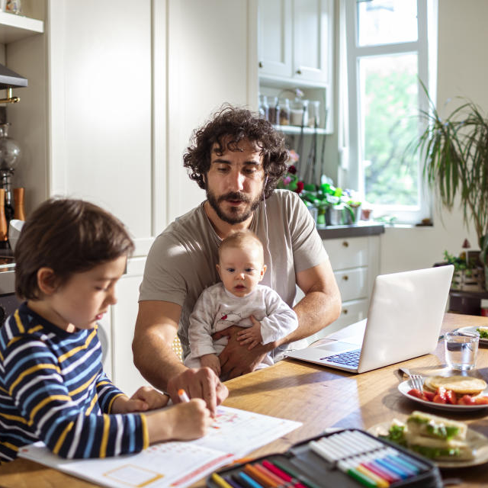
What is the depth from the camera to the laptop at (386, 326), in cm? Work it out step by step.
Edges: (287, 354), (446, 308)
Physical size parallel to the image plane ≈ 36.9 cm
Size in pixels = √((446 − 287)² + (354 − 308)²) = 166 px
Focal length ≈ 690 px
Distance from the camera = focal length × physical size / size in pixels = 690 × 36.9 / 166 = 153.4 cm
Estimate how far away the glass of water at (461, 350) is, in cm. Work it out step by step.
Edges: (463, 332), (463, 374)
Physical size parallel to the image plane ≈ 9.0 cm
Size in pixels = 374 − 332 = 42 px
Distance from the camera = focal length × physical size / size in pixels = 690 × 9.0 / 42 = 147.9 cm
